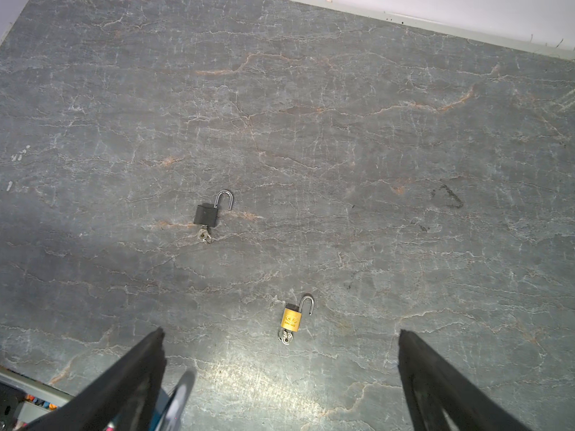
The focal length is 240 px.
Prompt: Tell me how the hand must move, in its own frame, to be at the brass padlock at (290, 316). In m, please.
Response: The gripper should go 0.016 m to the right, 0.193 m down and 0.177 m forward.

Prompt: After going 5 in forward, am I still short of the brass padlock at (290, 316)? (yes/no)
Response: Yes.

